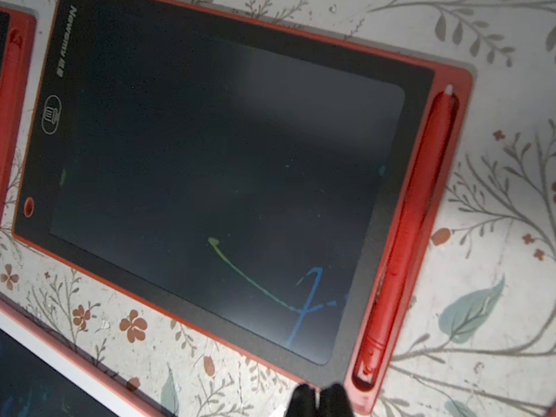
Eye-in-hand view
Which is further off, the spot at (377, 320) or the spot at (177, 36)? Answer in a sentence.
The spot at (177, 36) is the farther one.
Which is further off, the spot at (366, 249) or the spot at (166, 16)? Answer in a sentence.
The spot at (166, 16) is the farther one.
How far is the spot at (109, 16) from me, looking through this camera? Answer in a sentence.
Its depth is about 21.7 cm.
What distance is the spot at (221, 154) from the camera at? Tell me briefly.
Somewhere near 19.5 cm.
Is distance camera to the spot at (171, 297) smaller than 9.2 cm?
no
